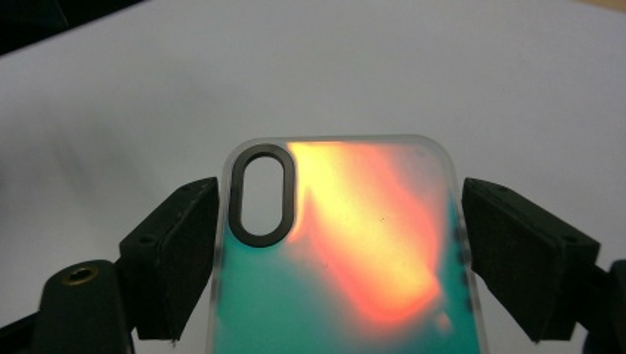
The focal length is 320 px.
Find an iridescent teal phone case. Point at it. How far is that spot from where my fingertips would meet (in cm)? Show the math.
Where the fingertips would meet: at (337, 195), depth ≈ 11.2 cm
Iridescent teal phone case: at (350, 283), depth ≈ 8.8 cm
Ahead = object depth - fingertip depth = 8.8 - 11.2 = -2.4 cm
Right of the fingertips ≈ 0.2 cm
Down from the fingertips ≈ 2.3 cm
Distance = √(ahead² + right² + down²) = √((-2.4)² + 0.2² + 2.3²) = 3.3 cm
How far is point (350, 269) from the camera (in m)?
0.09
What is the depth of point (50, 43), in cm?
33.0
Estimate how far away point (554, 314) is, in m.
0.07
